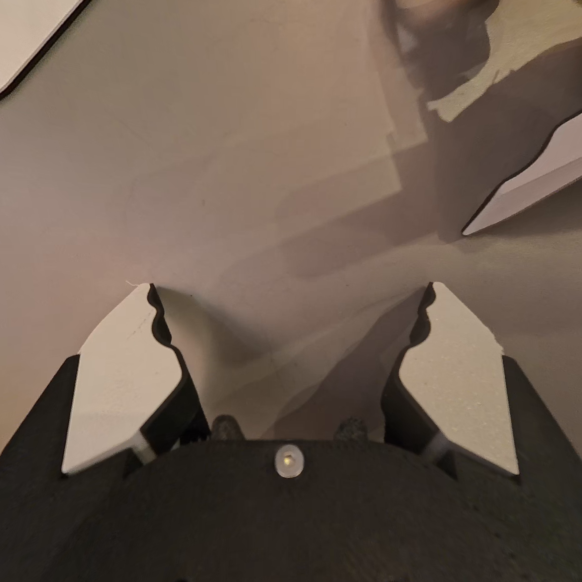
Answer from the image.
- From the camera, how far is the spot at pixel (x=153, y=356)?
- Its depth is about 76 millimeters.
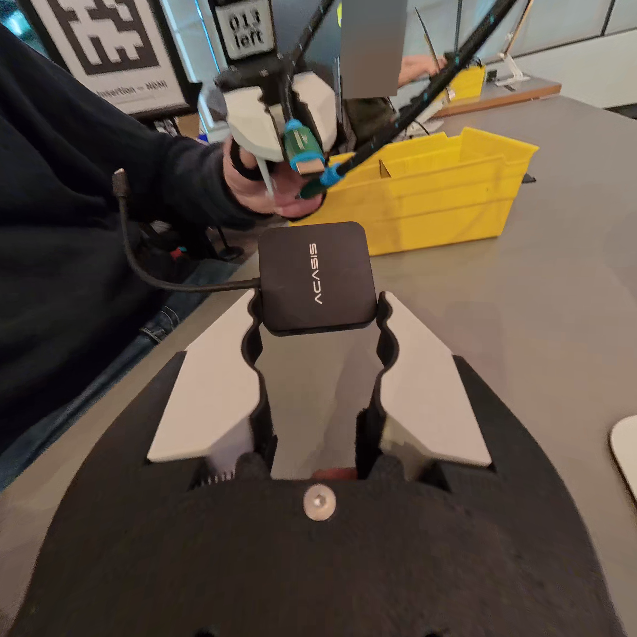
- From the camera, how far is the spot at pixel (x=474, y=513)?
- Its depth is about 48 millimeters.
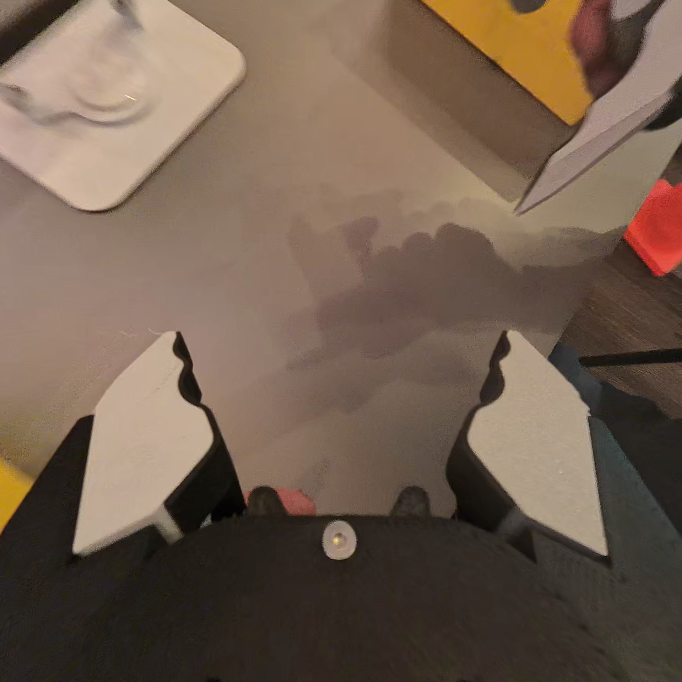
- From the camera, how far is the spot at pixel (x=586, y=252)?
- Its depth is about 294 millimeters.
